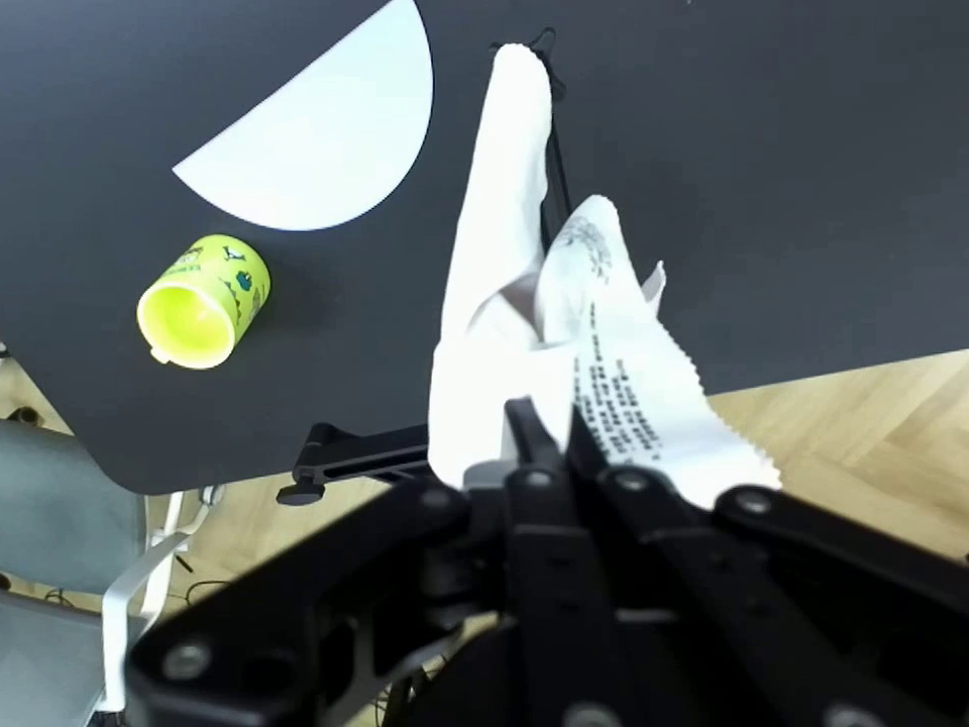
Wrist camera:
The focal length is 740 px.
Operator: To get the white half-disc more centred, should the arm rotate the camera a bit right?
Robot: No
Operator: Ignoring the half of the frame that the white half-disc is missing from, which half remains to look at, right or left?
Robot: Left
Operator: If the photo is revealed on screen with an upward wipe, which of the lime-yellow mug or the white half-disc shows up first?
Robot: The lime-yellow mug
Operator: Once the photo is flipped left to right, which side of the frame holds the lime-yellow mug, left or right?
Robot: Right
